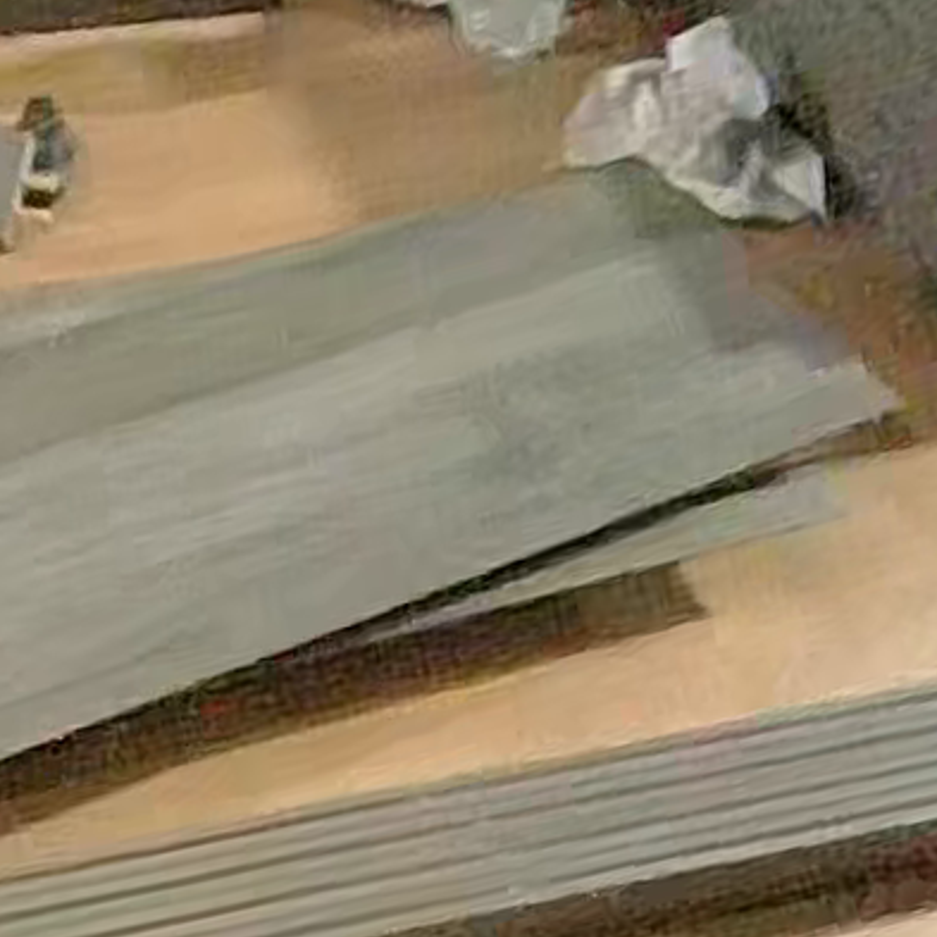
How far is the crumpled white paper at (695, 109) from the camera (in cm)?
90.7
